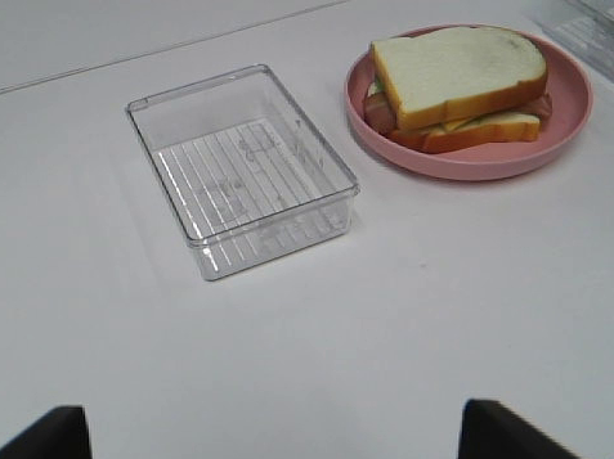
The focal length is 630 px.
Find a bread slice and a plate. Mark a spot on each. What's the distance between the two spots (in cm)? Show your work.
Bread slice: at (461, 71), depth ≈ 53.7 cm
Plate: at (489, 161), depth ≈ 53.2 cm
Gap in the image plane ≈ 8.0 cm
Depth gap = 53.7 − 53.2 = 0.5 cm
Straight-line distance = √(gap in the image plane² + depth gap²) = √(8.0² + 0.5²) = 8.0 cm
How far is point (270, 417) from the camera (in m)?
0.399
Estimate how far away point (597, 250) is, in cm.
47.0
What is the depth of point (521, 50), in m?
0.547
